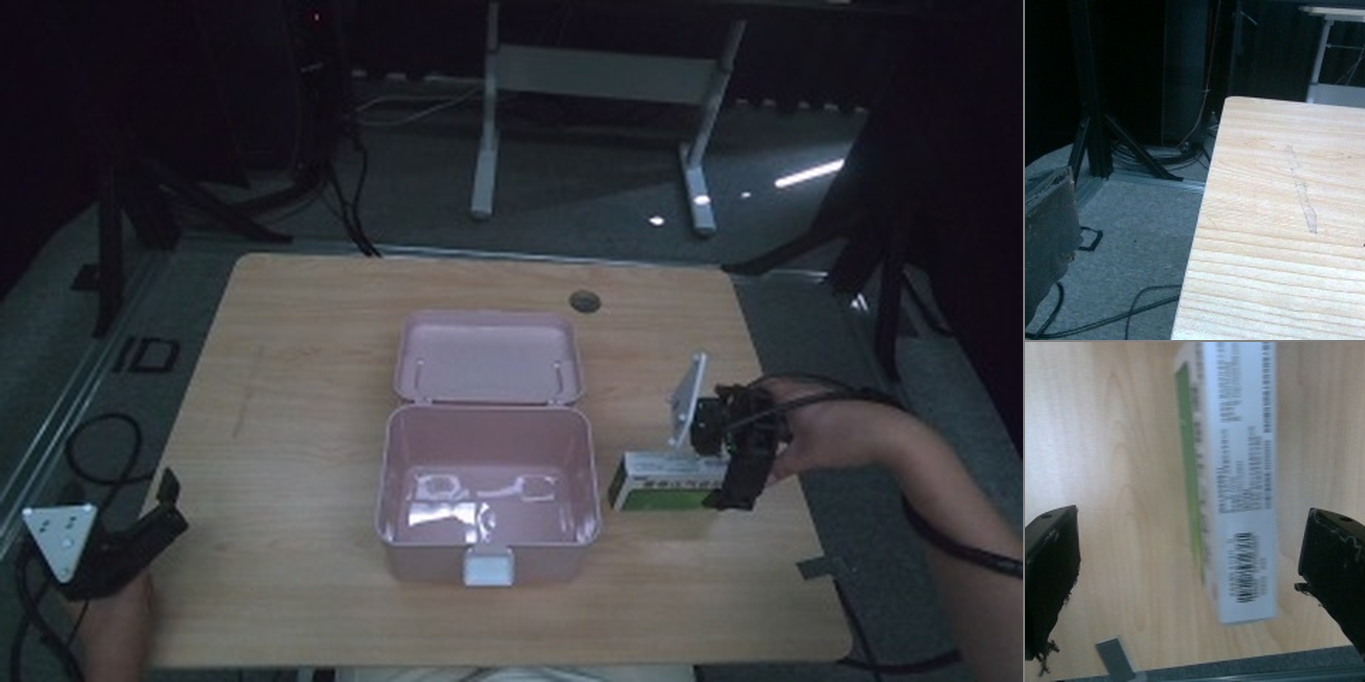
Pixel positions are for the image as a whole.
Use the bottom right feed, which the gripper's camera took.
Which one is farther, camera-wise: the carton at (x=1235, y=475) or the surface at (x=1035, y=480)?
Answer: The surface at (x=1035, y=480)
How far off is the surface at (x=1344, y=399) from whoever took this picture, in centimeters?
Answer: 23.1 centimeters
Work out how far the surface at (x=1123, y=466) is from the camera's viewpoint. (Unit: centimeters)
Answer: 21.8 centimeters
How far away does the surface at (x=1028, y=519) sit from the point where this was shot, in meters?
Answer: 0.217 meters
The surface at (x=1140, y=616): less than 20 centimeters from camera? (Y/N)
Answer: N
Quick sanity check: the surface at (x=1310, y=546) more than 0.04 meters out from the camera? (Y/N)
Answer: Y
